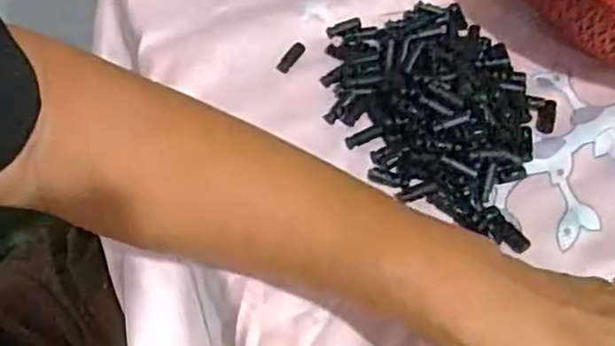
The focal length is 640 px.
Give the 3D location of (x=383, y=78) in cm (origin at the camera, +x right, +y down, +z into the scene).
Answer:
(4.9, -6.1, 41.8)

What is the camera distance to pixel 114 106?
0.274 meters

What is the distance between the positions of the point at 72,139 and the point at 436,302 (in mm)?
162

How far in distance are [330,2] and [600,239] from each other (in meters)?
0.242

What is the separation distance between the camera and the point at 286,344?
13.21 inches

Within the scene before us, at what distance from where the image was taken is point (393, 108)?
1.335ft

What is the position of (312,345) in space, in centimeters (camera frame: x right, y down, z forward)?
(0.3, 9.1, 33.9)

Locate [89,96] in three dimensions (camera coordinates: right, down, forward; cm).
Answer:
(-9.3, -3.3, 27.3)

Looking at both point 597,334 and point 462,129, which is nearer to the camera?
point 597,334

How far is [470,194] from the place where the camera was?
1.279 ft

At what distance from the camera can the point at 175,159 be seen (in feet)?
0.880

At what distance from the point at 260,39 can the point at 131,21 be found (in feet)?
0.312

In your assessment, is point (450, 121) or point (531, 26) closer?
point (450, 121)

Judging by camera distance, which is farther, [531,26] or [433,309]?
[531,26]

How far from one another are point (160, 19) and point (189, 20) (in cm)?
2.0

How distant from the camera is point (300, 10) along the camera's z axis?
0.465m

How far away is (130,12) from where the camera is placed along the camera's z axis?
464 mm

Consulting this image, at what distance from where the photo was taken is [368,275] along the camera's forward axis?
0.833 feet

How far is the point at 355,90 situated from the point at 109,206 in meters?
0.191

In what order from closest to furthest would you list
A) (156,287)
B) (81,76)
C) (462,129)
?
(81,76) → (462,129) → (156,287)

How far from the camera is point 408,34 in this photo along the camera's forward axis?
17.57 inches

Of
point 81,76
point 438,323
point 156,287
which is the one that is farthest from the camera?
point 156,287
